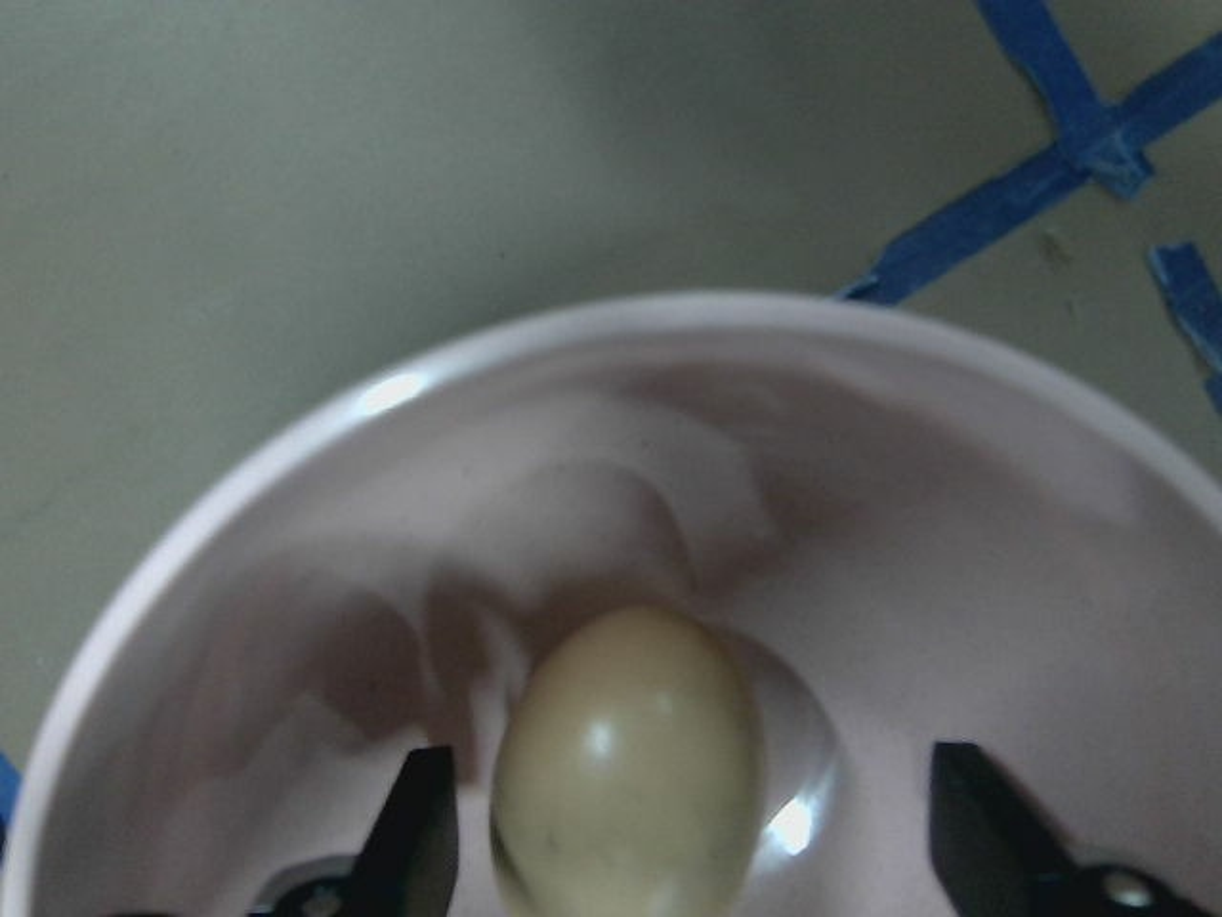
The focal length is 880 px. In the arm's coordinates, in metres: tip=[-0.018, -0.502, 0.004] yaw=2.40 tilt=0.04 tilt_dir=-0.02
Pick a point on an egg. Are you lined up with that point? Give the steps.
Egg: at (631, 763)
Where the gripper would land: (684, 778)
Offset right in the image ≈ -0.009 m
Offset up in the image ≈ 0.017 m
Image right, in the arm's axes = (cos(yaw), sin(yaw)) = (cos(2.40), sin(2.40)) = (-0.737, 0.675)
Image up, in the arm's axes = (-sin(yaw), cos(yaw)) = (-0.675, -0.737)
Move = offset right × image right + offset up × image up = -0.009 × (-0.737, 0.675) + 0.017 × (-0.675, -0.737) = (-0.005, -0.019) m
Goal = tip + move = (-0.018, -0.502) + (-0.005, -0.019) = (-0.023, -0.521) m
Distance to move = √((-0.005)² + (-0.019)²) = 0.01965 m
Lined up (within 0.02 m)? 0.01965 < 0.02, so yes
